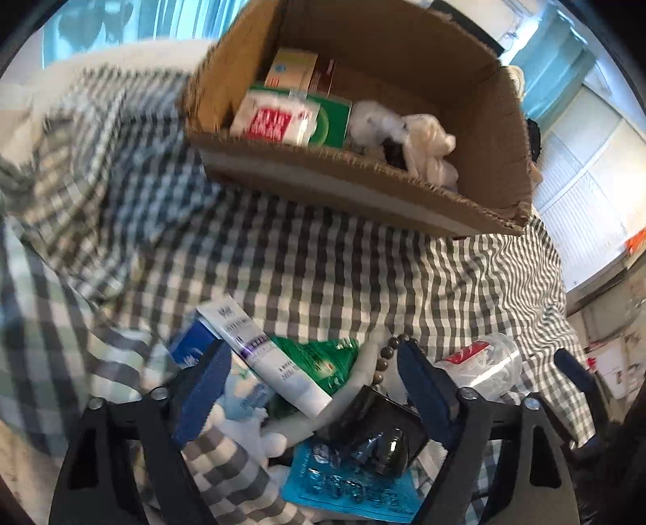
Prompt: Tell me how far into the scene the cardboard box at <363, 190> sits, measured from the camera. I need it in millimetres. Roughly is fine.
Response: The depth is 170 millimeters.

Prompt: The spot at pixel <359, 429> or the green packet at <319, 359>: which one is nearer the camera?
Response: That's the spot at pixel <359, 429>.

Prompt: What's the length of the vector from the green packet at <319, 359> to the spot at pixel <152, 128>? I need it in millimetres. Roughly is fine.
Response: My estimate is 294 millimeters.

